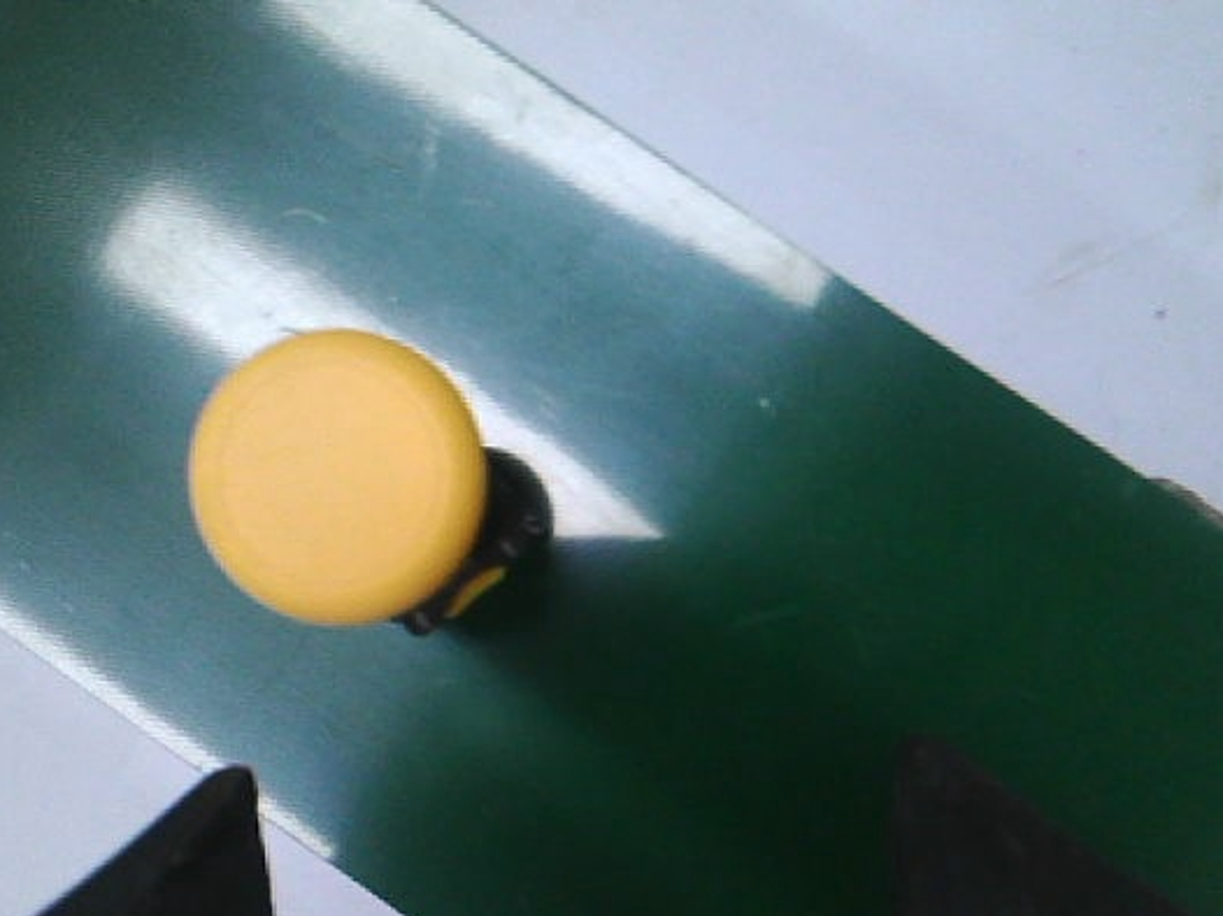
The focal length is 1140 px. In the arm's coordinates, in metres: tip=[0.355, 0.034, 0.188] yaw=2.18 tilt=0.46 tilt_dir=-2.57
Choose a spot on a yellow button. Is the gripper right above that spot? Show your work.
Yellow button: at (338, 459)
Spot straight below the gripper: (584, 754)
Gap right in the picture ≈ -0.027 m
Gap up in the picture ≈ 0.041 m
Picture right, in the arm's axes = (cos(yaw), sin(yaw)) = (cos(2.18), sin(2.18)) = (-0.572, 0.820)
Picture up, in the arm's axes = (-sin(yaw), cos(yaw)) = (-0.820, -0.572)
Move = gap right × picture right + gap up × picture up = -0.027 × (-0.572, 0.820) + 0.041 × (-0.820, -0.572) = (-0.018, -0.046) m
New position = tip + move = (0.355, 0.034) + (-0.018, -0.046) = (0.337, -0.012) m
Distance to move = √((-0.018)² + (-0.046)²) = 0.049 m
Lined up (within 0.02 m)? 0.049 ≥ 0.02, so no
